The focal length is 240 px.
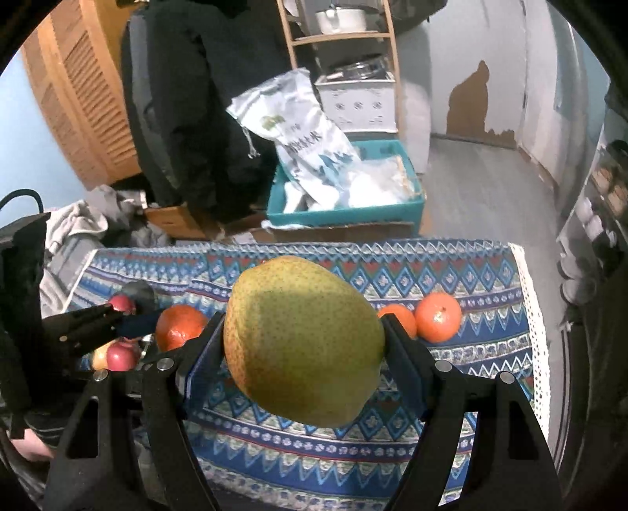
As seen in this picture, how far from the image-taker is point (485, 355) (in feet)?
0.79

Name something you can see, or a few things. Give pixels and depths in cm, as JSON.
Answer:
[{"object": "yellow-green pear", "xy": [304, 340], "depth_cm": 8.0}]

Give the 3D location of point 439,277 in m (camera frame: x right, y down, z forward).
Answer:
(0.208, 0.035, 0.331)

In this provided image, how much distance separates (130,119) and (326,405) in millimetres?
844

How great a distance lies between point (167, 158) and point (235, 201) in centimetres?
37.0

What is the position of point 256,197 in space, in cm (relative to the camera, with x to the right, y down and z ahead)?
(-18.9, -22.9, 94.7)

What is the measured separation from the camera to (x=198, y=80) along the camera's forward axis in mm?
436

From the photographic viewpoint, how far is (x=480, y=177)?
97.0cm

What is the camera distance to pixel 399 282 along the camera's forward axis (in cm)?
34.7

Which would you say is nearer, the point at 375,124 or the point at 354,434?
the point at 354,434

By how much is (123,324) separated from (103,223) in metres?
0.84

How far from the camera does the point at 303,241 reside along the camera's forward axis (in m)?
0.57

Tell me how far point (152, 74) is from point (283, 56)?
36.6cm

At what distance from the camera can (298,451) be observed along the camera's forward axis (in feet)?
0.75

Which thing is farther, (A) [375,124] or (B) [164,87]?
(A) [375,124]

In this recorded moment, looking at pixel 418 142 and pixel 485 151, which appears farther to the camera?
pixel 485 151

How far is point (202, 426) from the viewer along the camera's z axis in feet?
0.85

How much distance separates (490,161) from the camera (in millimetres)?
1037
